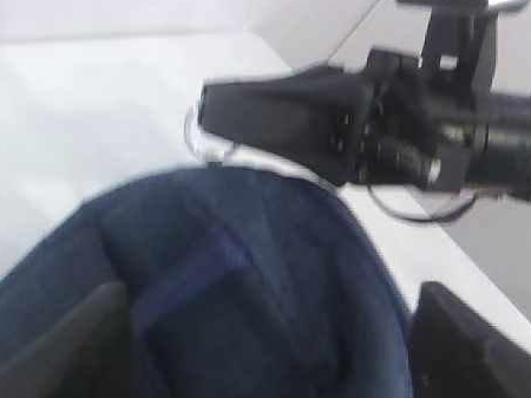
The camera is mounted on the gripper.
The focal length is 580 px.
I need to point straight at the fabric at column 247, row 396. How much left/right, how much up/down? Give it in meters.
left by 0.007 m; down by 0.048 m
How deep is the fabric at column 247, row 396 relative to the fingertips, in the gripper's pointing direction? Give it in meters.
about 0.038 m
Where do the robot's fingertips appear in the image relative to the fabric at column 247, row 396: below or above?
above
